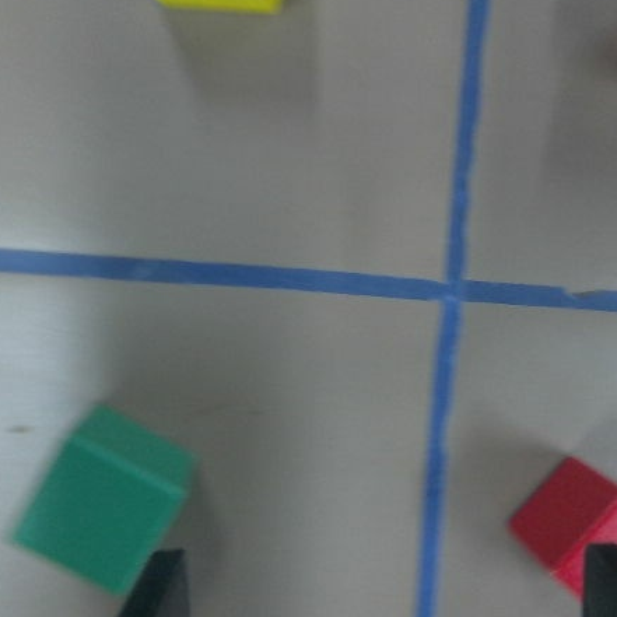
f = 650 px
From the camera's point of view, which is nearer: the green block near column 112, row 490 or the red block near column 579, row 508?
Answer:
the green block
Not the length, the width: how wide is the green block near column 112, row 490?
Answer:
49 mm
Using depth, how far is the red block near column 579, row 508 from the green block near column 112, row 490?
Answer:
199 mm
